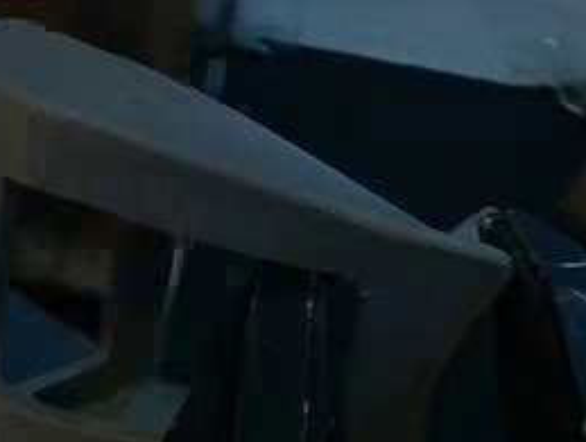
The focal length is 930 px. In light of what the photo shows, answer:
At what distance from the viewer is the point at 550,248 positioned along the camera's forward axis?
0.105 meters

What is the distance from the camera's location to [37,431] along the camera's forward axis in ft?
0.339

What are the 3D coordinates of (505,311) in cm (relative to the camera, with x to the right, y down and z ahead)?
(2.3, 1.0, 10.0)

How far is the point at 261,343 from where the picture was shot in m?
0.081

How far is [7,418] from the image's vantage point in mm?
104

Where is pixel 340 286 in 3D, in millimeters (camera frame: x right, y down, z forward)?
(5, 6, 91)

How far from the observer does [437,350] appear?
96mm

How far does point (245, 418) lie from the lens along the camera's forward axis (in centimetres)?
7.3

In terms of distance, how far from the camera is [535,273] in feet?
0.311

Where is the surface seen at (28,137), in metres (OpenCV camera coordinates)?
(-0.025, -0.008, 0.090)

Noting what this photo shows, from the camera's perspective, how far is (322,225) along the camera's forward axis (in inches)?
3.49

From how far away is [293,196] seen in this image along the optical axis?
0.289 feet
